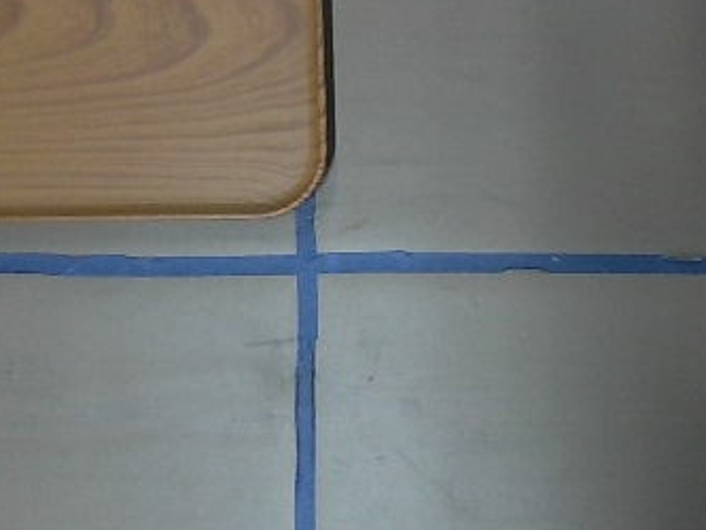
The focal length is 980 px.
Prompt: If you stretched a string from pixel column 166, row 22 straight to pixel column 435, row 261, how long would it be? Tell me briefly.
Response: Pixel column 435, row 261 lies at a distance from pixel column 166, row 22 of about 176 millimetres.

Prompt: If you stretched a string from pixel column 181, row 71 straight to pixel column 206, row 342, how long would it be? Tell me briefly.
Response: Pixel column 206, row 342 lies at a distance from pixel column 181, row 71 of about 135 millimetres.

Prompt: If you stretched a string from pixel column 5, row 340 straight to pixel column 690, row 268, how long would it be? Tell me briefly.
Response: Pixel column 690, row 268 lies at a distance from pixel column 5, row 340 of about 345 millimetres.

